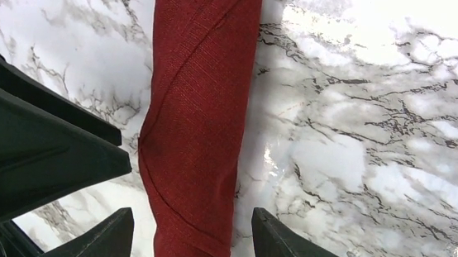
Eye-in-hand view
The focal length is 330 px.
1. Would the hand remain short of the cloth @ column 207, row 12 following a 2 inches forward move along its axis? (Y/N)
Y
